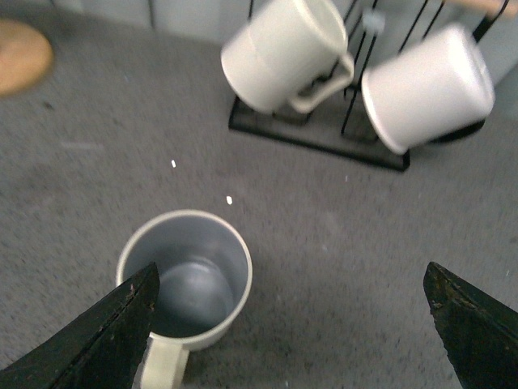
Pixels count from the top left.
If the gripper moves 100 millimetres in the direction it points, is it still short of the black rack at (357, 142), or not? yes
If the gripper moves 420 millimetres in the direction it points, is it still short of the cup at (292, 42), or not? no
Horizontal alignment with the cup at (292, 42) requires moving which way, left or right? Right, that's it.
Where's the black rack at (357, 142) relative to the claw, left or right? Right, no doubt.
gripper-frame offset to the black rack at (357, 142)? Go 113 millimetres to the right, 71 millimetres down and 309 millimetres forward.
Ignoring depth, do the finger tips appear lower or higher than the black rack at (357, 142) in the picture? The finger tips are lower in the picture.
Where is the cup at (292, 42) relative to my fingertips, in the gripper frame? Measured from the fingertips in the tool frame, the cup at (292, 42) lies 19 millimetres to the right, 48 millimetres up and 220 millimetres forward.
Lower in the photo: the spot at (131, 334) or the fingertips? In the photo, the spot at (131, 334) appears lower than the fingertips.
